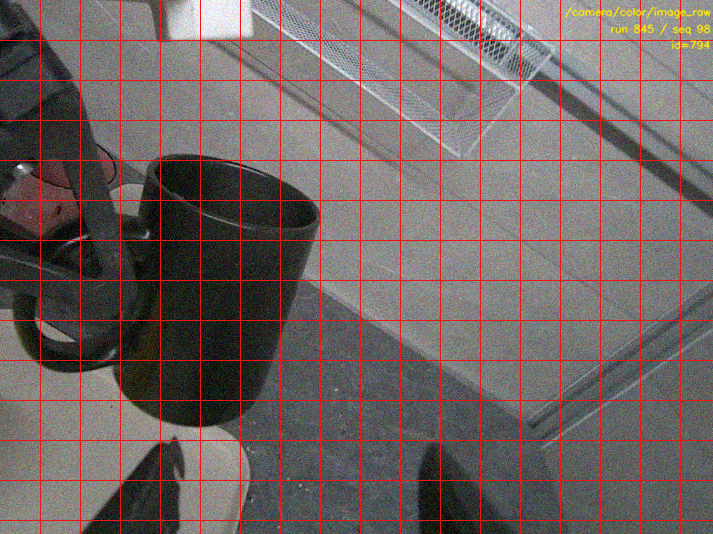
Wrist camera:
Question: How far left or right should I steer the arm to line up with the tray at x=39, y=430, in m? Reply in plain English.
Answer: It comes to 0.199 m left.

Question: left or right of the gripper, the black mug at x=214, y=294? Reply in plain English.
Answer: My answer: left.

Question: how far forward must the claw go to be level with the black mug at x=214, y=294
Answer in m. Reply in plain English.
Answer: That'd be 0.073 m.

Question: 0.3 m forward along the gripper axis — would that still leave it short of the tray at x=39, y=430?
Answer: No

